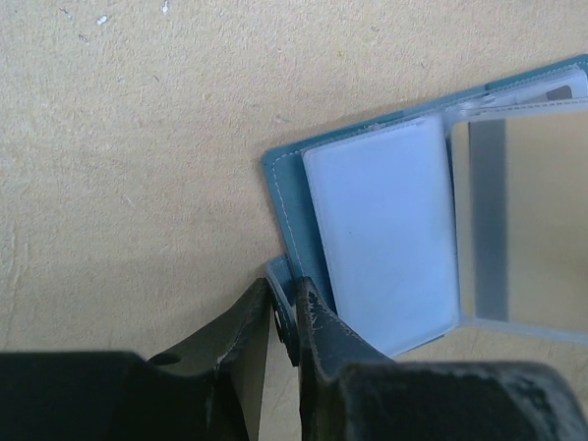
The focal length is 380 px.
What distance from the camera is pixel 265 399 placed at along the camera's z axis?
0.534 feet

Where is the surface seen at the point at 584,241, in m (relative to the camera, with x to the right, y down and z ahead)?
(0.102, 0.007, 0.130)

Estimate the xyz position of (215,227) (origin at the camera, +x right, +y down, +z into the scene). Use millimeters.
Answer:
(-29, 3, 143)

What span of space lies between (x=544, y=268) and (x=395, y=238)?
2.25 inches

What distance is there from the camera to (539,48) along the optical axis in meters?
0.163

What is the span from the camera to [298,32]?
13.8cm

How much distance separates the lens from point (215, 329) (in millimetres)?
92

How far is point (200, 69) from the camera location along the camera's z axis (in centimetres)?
13.2

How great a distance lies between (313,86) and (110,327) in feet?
0.381

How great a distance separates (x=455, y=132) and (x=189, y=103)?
3.95 inches

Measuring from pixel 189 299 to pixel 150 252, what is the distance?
2.3cm

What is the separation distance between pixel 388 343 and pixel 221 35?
13.4 centimetres

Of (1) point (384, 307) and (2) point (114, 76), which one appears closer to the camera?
(2) point (114, 76)

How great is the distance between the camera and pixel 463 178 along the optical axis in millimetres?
150

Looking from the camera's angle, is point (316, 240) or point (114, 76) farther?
point (316, 240)

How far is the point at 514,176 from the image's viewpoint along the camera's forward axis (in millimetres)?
138

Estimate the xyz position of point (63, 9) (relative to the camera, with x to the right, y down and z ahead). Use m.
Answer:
(-0.071, -0.066, 0.119)

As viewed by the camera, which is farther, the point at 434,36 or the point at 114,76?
the point at 434,36

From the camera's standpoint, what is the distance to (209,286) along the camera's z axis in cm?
14.7

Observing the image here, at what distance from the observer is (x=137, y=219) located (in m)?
0.136

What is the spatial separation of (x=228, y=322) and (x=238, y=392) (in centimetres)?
2.9
